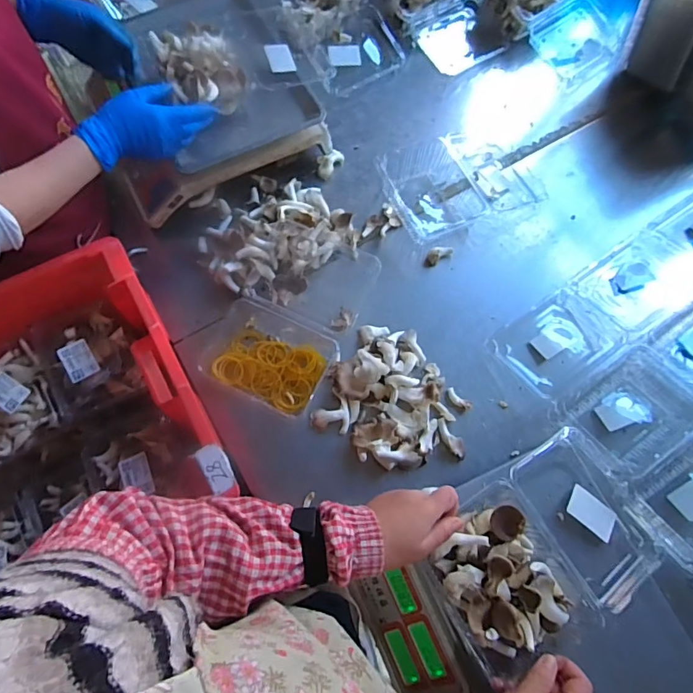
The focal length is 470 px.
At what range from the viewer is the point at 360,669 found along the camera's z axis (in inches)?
13.04

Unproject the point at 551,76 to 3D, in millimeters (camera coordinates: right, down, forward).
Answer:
(392, -517, 928)

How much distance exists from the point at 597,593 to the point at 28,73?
34.63 inches

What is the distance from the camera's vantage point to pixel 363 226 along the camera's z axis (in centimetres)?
80.9

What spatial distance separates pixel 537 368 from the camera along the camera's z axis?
0.72 m

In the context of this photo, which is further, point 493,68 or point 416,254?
point 493,68

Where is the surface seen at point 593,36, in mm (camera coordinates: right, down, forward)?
(487, -609, 956)

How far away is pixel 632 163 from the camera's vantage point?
3.242 feet

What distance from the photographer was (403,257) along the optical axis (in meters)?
0.78

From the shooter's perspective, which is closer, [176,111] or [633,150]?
[176,111]

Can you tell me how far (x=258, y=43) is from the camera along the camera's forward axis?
0.78 meters

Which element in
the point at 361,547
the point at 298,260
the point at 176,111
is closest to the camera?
the point at 361,547

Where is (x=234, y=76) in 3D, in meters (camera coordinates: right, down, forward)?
(-0.169, -0.406, 0.719)

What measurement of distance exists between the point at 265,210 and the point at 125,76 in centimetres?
26.5

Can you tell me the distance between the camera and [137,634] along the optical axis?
190mm

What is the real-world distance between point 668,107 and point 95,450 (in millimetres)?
1145

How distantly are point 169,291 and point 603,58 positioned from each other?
93.2 cm

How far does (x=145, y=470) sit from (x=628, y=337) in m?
0.73

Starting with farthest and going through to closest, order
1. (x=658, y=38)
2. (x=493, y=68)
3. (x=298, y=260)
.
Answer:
1. (x=493, y=68)
2. (x=658, y=38)
3. (x=298, y=260)

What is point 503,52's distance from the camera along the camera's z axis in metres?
0.95

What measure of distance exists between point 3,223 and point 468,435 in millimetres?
650

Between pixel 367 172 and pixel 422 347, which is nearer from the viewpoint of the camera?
pixel 422 347

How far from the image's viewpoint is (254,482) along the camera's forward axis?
678 mm
